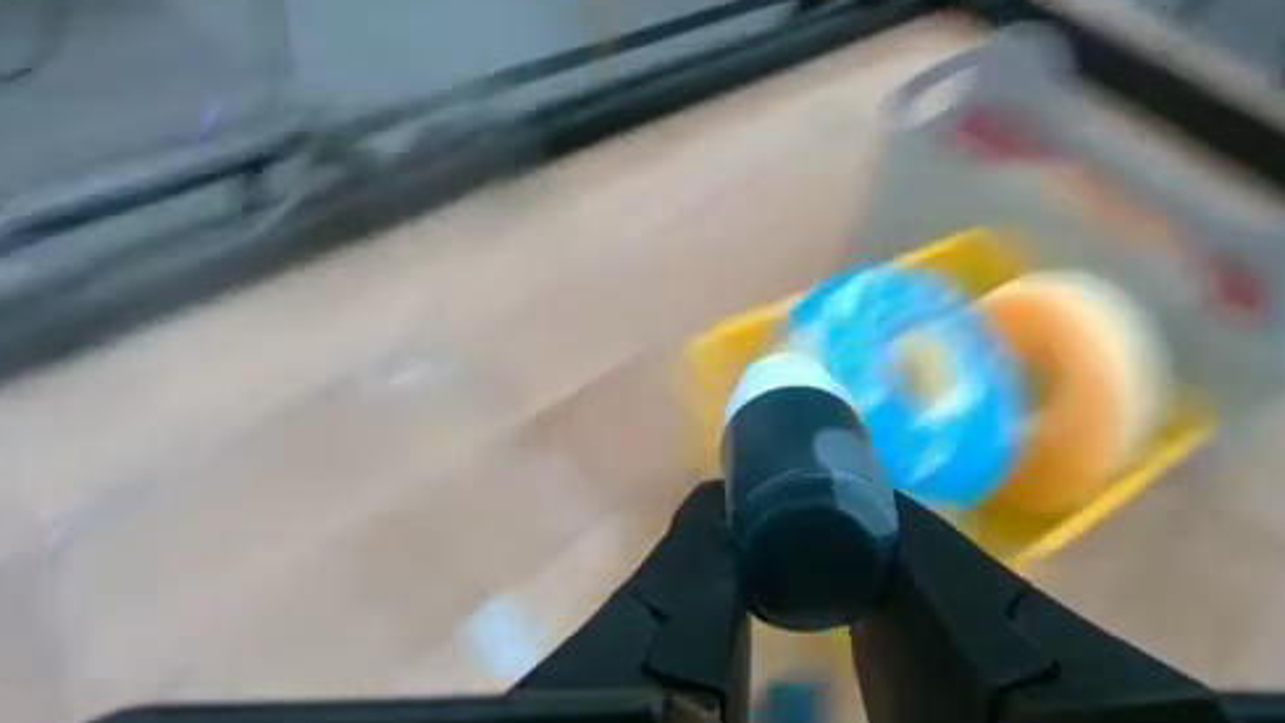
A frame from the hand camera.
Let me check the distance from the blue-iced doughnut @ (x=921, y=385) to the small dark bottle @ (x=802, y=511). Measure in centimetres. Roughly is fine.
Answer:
18 cm.
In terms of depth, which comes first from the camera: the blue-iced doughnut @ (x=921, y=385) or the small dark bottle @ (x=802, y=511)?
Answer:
The small dark bottle.
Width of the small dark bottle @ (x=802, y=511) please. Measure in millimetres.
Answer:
17 mm.
